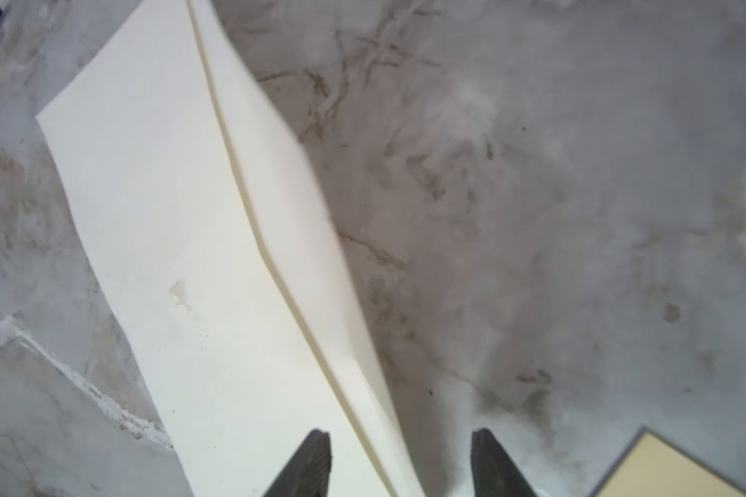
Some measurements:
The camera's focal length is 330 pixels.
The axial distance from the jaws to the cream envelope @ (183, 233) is 65 millimeters.
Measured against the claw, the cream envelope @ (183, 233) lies left.
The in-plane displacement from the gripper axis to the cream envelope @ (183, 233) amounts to 93 millimeters left and 35 millimeters up.
